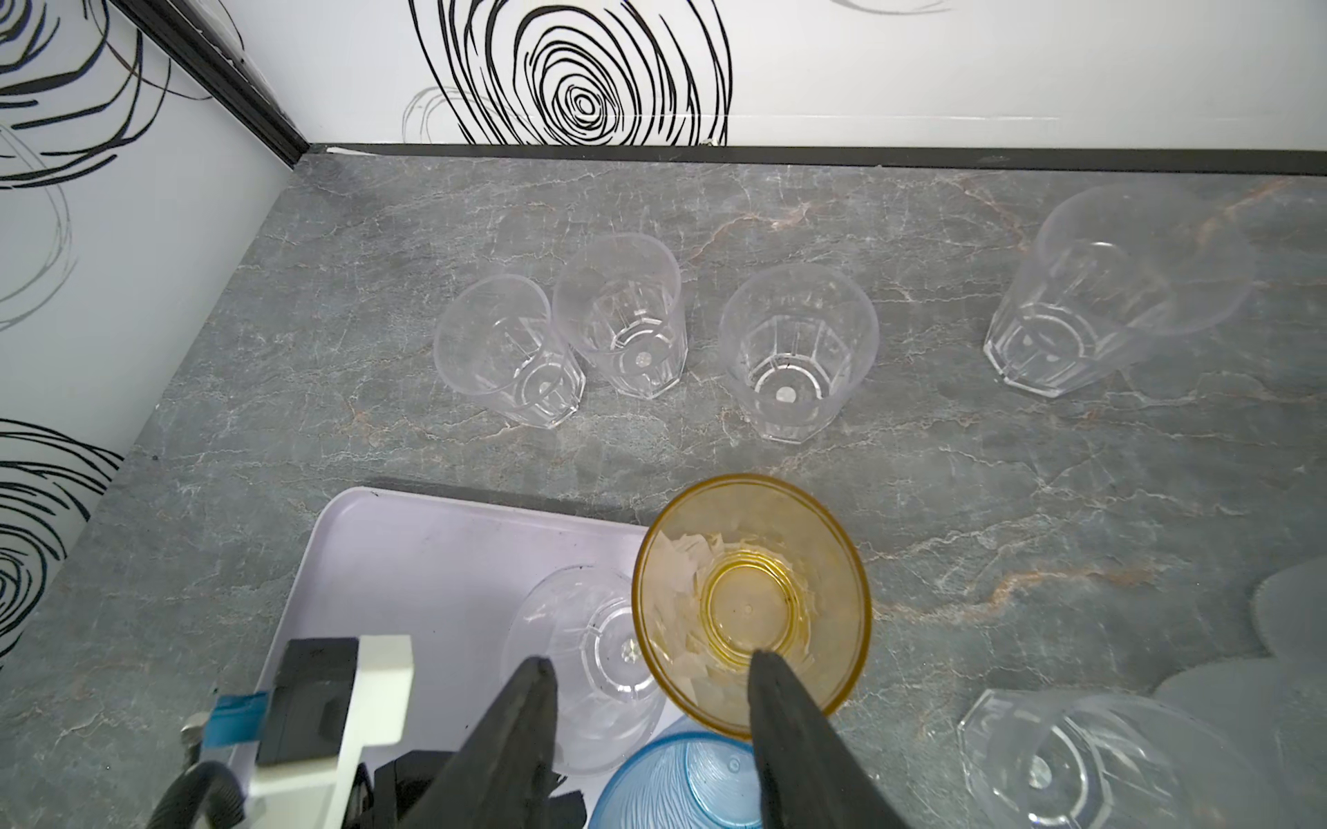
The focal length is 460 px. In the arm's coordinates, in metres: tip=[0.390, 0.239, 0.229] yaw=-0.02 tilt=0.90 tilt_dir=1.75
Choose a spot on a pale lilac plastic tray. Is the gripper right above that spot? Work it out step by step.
Pale lilac plastic tray: pixel (421, 565)
Spot straight below the gripper: (729, 641)
Offset right in the picture ≈ -0.227 m
Offset up in the picture ≈ 0.049 m
Picture right, in the arm's axes = (cos(yaw), sin(yaw)) = (cos(-0.02), sin(-0.02)) = (1.000, -0.020)
Picture up, in the arm's axes = (-sin(yaw), cos(yaw)) = (0.020, 1.000)
Move = offset right × picture right + offset up × picture up = -0.227 × (1.000, -0.020) + 0.049 × (0.020, 1.000) = (-0.226, 0.054) m
Target = tip + move = (0.390, 0.239) + (-0.226, 0.054) = (0.164, 0.293) m
Distance to move = √((-0.226)² + 0.054²) = 0.232 m
Lined up (within 0.02 m)? 0.232 ≥ 0.02, so no
